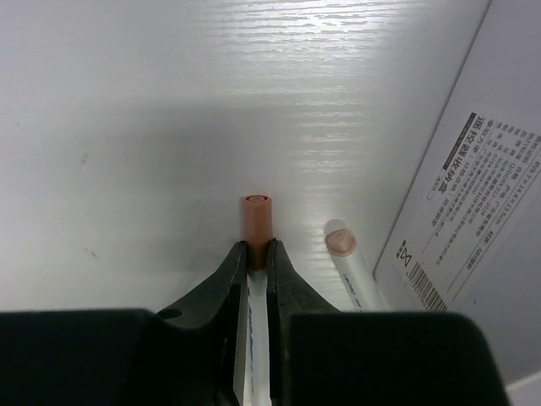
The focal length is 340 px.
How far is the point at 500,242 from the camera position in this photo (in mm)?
89

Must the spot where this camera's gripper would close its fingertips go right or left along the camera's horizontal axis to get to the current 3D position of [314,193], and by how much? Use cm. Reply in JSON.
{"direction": "right", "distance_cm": 2.3}

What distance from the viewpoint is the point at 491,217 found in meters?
0.095

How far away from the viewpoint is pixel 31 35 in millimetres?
118

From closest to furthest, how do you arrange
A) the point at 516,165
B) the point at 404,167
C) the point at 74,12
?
the point at 516,165 < the point at 74,12 < the point at 404,167

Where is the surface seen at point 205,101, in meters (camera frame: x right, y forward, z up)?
(-0.026, 0.129, 0.040)

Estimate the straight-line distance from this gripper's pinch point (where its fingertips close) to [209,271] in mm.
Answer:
27

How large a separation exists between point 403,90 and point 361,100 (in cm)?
1.7

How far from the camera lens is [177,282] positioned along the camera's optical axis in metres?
0.155

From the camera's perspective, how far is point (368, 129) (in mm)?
135

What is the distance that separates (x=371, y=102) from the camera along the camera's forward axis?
132mm

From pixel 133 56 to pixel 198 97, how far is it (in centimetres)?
2.7

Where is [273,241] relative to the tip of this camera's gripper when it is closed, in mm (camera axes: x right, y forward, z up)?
(6, -9, 4)

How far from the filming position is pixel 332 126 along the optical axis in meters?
0.134

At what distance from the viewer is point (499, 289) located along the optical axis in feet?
0.282

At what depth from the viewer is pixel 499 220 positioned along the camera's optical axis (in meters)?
0.092

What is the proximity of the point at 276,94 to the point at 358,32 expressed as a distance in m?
0.037

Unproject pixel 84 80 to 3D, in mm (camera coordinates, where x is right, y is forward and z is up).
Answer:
(-71, 124, 47)

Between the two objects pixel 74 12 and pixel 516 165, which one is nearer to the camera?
pixel 516 165

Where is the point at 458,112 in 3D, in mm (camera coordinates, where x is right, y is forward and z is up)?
(70, 125, 35)

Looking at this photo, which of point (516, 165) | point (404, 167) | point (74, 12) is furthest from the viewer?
point (404, 167)

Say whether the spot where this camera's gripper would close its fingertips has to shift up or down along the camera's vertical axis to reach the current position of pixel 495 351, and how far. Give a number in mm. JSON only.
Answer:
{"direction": "down", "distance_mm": 17}

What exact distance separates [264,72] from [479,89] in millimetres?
77

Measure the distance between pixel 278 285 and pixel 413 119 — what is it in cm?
9.0

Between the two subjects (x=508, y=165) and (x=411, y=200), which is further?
(x=411, y=200)
